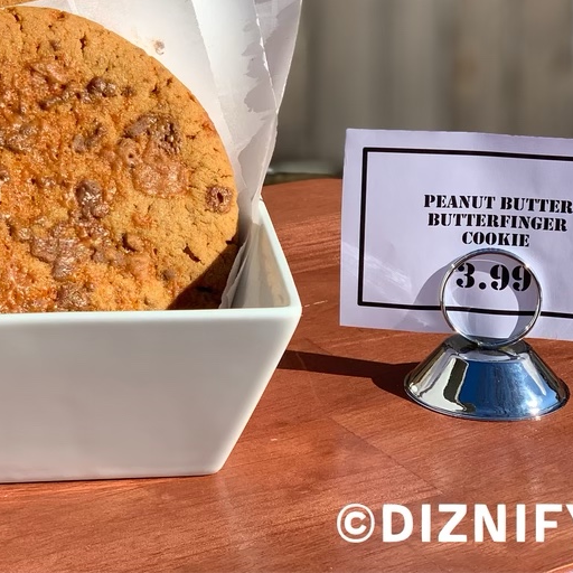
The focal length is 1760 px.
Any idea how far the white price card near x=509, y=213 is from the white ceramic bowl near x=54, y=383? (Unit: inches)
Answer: 6
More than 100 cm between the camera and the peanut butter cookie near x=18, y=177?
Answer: No.
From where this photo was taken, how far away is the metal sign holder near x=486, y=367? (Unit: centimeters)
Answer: 50
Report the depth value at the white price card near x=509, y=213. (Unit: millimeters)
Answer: 497
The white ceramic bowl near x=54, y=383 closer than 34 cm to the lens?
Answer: No.
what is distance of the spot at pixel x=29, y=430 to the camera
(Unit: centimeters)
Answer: 45
